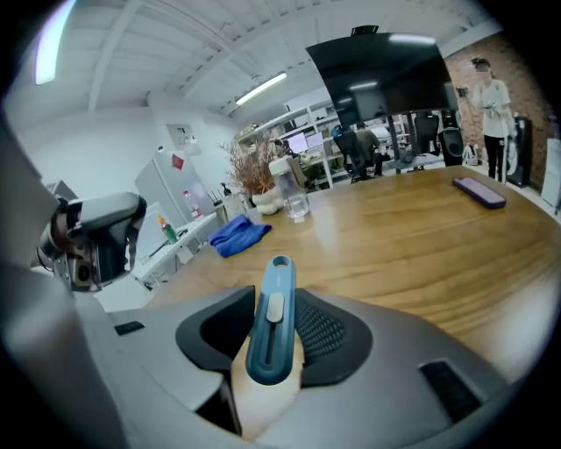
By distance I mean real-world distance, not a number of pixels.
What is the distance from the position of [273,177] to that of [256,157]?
0.098 m

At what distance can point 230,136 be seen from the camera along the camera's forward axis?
2731mm

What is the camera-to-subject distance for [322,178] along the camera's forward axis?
8.374 feet

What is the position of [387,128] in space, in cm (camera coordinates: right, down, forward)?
(199.6, -176.6, 174.3)

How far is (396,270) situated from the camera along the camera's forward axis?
12.9 centimetres

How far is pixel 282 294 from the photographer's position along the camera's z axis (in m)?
0.108

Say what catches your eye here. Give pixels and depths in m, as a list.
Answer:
- utility knife [270,338]: 0.083 m

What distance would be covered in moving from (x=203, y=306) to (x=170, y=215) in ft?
4.869

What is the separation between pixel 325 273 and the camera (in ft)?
0.585

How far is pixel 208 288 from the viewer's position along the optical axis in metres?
0.244

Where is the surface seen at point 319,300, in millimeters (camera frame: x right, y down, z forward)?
(26, 51, 78)

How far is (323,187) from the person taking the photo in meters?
2.444

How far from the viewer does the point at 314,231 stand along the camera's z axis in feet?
0.911

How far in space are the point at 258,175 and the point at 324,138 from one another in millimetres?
2805

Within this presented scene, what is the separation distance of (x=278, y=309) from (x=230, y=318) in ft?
0.140

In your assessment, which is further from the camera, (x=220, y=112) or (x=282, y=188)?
(x=220, y=112)

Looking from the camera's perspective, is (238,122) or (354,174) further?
(238,122)

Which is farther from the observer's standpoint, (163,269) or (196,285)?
(163,269)
